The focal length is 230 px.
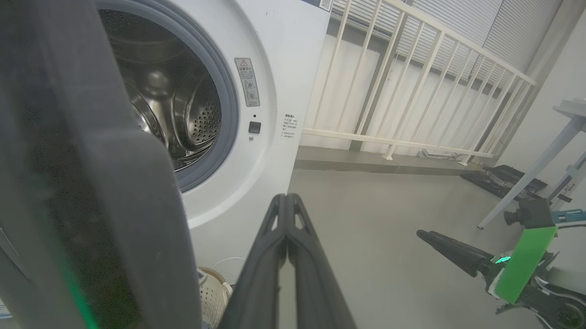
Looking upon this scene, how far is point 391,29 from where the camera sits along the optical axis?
3.637 feet

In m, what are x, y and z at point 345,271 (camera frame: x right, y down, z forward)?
(0.172, 0.363, 0.737)

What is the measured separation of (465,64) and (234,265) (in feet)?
5.49

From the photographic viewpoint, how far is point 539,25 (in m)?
1.44

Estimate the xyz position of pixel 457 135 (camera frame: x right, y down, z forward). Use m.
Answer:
(1.243, -0.186, 1.689)

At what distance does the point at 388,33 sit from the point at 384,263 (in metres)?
1.06

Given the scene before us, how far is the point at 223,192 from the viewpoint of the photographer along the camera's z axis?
1.497 ft

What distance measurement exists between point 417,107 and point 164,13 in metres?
1.52

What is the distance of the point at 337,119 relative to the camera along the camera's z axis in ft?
4.55

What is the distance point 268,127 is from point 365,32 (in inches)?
38.63

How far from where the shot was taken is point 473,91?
1.53 m

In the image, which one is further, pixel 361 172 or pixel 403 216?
pixel 361 172

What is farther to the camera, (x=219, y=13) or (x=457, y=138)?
(x=457, y=138)

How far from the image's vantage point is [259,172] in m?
0.45

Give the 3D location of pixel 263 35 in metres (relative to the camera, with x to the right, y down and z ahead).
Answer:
(-0.043, -0.185, 0.335)

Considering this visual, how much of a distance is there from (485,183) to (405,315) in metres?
1.55

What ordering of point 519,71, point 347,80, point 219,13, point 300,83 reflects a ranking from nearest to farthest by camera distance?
1. point 219,13
2. point 300,83
3. point 347,80
4. point 519,71

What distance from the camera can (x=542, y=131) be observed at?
1673mm

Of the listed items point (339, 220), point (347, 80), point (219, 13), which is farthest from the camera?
point (347, 80)

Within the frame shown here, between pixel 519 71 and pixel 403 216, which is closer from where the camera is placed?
pixel 403 216

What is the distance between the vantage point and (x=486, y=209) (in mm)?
1389

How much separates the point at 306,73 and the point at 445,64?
54.25 inches

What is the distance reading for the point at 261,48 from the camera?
34.8 cm
